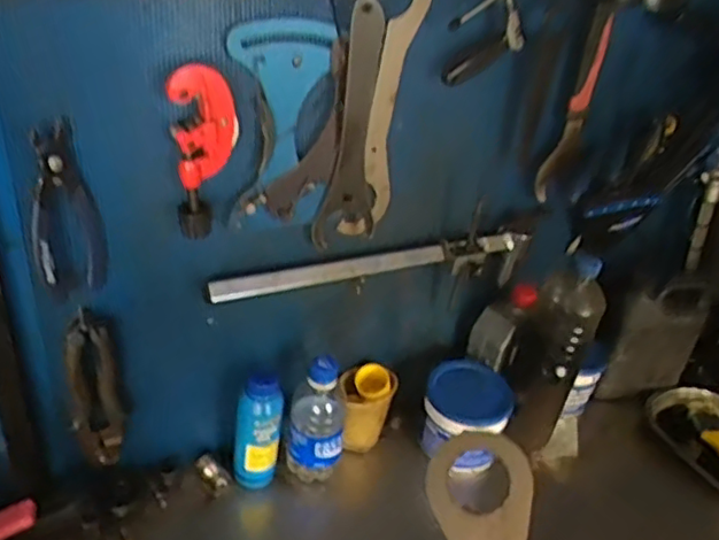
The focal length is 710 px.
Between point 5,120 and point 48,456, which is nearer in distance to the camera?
point 5,120

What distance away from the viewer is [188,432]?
82.4 cm

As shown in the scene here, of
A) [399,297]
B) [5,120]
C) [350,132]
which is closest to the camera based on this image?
[5,120]

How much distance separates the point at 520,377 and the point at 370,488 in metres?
0.231

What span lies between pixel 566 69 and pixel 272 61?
1.132ft

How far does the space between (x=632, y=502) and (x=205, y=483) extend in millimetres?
520

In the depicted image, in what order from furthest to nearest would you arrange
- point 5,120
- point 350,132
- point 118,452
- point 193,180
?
point 118,452 → point 350,132 → point 193,180 → point 5,120

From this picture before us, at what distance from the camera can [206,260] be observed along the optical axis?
676 mm

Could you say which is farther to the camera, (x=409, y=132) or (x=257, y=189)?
(x=409, y=132)

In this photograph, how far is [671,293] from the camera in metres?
0.957

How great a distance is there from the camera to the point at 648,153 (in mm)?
773

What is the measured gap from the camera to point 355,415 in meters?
0.840

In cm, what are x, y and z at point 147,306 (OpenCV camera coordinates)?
(-20.4, 3.5, 68.6)

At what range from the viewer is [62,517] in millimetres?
701

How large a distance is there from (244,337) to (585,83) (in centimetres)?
46.3

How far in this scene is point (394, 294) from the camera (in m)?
0.821

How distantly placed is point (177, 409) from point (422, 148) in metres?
0.393

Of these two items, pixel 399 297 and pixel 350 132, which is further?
pixel 399 297

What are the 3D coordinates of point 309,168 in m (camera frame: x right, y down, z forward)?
(-0.047, -0.096, 0.670)

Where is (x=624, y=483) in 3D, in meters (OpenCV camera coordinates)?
(0.330, 0.266, 0.888)

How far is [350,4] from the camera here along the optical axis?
1.953ft

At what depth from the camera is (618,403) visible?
95.8 cm

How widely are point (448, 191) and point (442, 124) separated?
78 mm
